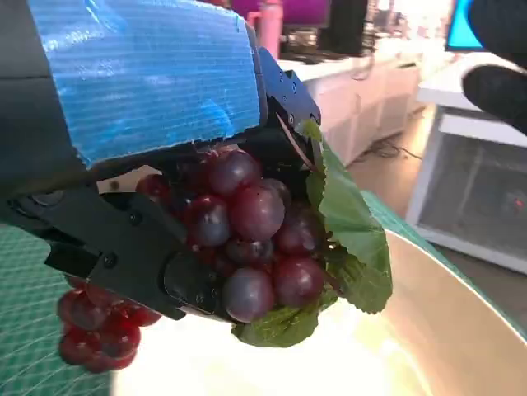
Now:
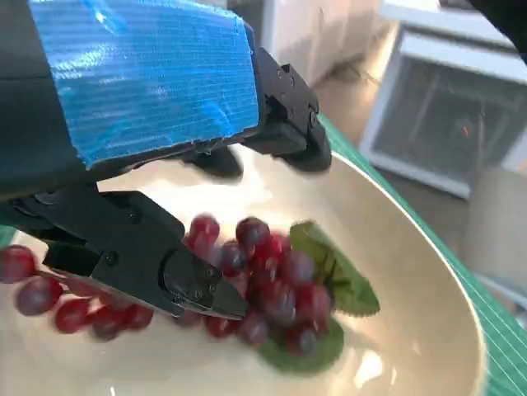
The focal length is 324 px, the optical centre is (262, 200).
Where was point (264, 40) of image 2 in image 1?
hidden
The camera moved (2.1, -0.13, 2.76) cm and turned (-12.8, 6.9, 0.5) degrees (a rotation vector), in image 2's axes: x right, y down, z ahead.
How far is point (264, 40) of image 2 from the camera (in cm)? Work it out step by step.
Same point in image 1: hidden, so can't triangulate
Depth ≈ 188.1 cm
